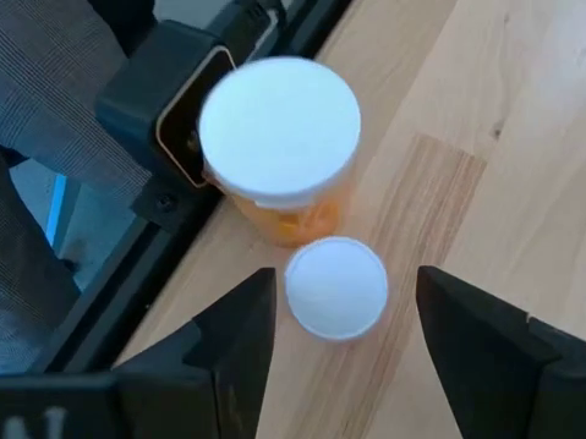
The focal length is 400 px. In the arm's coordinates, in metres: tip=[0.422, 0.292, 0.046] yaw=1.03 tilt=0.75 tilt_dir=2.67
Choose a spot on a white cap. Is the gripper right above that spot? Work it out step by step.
White cap: at (337, 287)
Where the gripper would land: (355, 283)
Gap right in the picture: about -0.005 m
Gap up in the picture: about -0.004 m
Picture right, in the arm's axes = (cos(yaw), sin(yaw)) = (cos(1.03), sin(1.03)) = (0.515, 0.857)
Picture up, in the arm's axes = (-sin(yaw), cos(yaw)) = (-0.857, 0.515)
Move = gap right * picture right + gap up * picture up = -0.005 * (0.515, 0.857) + (-0.004) * (-0.857, 0.515) = (0.001, -0.006) m
Goal = tip + move = (0.422, 0.292) + (0.001, -0.006) = (0.423, 0.286) m
Length of the move = sqrt(0.001^2 + (-0.006)^2) = 0.006 m
Lined up (within 0.02 m)? 0.006 < 0.02, so yes
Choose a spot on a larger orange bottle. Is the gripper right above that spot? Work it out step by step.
Larger orange bottle: at (284, 135)
Where the gripper would land: (355, 283)
Gap right in the picture: about -0.018 m
Gap up in the picture: about 0.038 m
Picture right, in the arm's axes = (cos(yaw), sin(yaw)) = (cos(1.03), sin(1.03)) = (0.515, 0.857)
Picture up, in the arm's axes = (-sin(yaw), cos(yaw)) = (-0.857, 0.515)
Move = gap right * picture right + gap up * picture up = -0.018 * (0.515, 0.857) + 0.038 * (-0.857, 0.515) = (-0.042, 0.004) m
Goal = tip + move = (0.422, 0.292) + (-0.042, 0.004) = (0.380, 0.296) m
Length of the move = sqrt((-0.042)^2 + 0.004^2) = 0.042 m
Lined up (within 0.02 m)? 0.042 >= 0.02, so no
